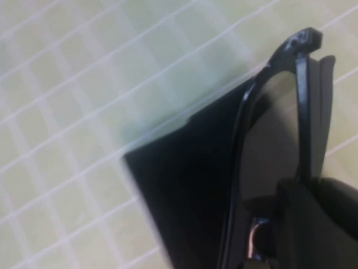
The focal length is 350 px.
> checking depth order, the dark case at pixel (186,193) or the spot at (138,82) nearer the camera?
The dark case at pixel (186,193)
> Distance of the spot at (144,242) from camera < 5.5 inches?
No
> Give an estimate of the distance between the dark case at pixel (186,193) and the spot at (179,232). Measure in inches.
1.2 inches
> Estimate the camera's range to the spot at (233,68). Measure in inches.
12.5 inches
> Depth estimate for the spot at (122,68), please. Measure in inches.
13.6 inches
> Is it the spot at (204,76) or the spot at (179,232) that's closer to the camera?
The spot at (179,232)
